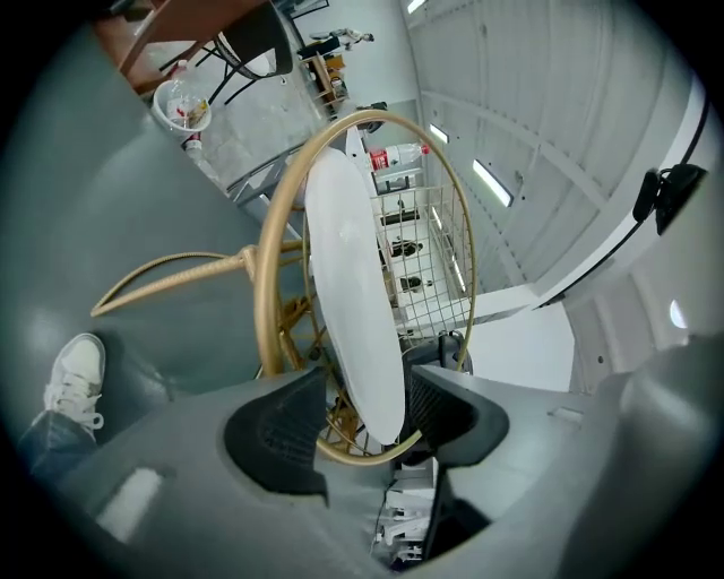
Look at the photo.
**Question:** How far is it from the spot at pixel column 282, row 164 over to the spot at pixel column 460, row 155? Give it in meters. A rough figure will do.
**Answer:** 4.3

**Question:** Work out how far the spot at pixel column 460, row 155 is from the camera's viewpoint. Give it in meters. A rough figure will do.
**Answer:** 3.1

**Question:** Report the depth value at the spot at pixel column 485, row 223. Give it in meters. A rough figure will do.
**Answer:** 3.1

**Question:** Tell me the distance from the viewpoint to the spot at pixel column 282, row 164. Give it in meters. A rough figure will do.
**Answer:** 0.6

